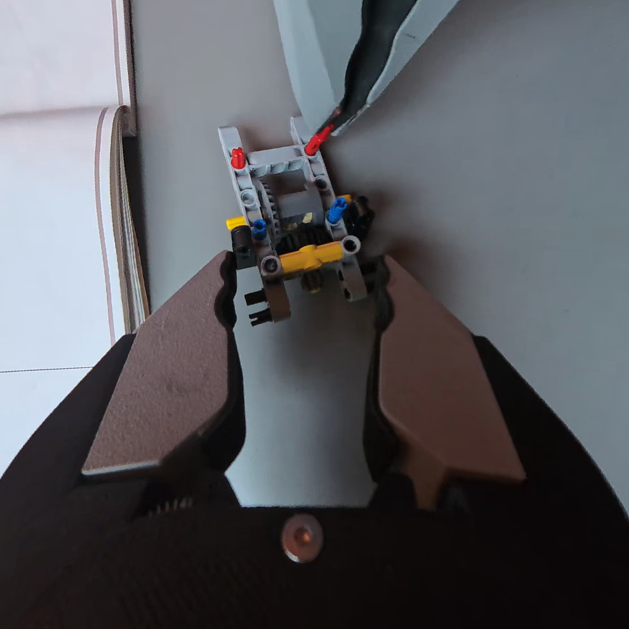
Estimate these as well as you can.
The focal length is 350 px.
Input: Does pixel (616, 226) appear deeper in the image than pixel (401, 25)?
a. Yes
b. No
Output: a.
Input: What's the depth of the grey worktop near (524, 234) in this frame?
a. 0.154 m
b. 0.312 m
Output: a.
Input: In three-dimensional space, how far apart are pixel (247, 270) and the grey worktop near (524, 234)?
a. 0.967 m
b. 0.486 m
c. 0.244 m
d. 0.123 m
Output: d.
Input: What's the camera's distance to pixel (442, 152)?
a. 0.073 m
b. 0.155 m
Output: b.
